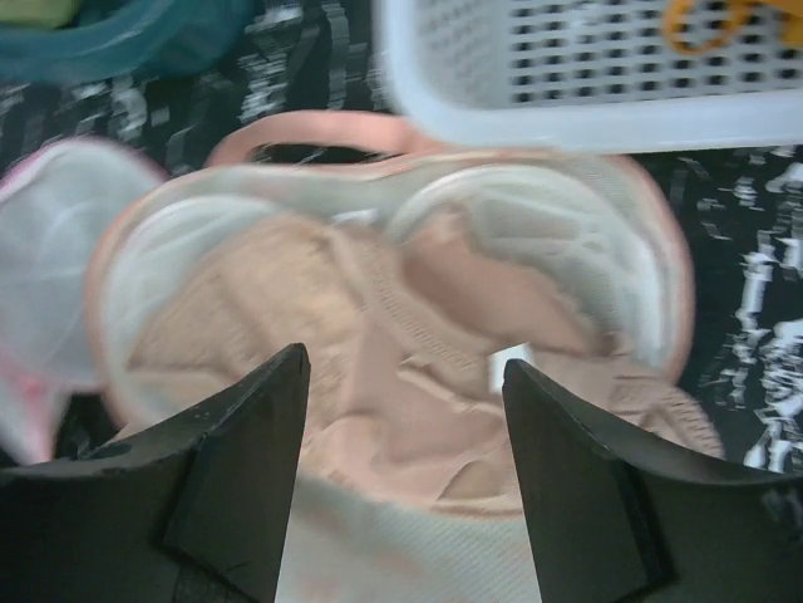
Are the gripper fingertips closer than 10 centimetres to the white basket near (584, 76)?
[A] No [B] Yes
A
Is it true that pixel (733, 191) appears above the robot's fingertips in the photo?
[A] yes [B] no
A
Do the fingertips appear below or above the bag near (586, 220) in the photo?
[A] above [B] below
B
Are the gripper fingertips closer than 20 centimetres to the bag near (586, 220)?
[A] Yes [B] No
A
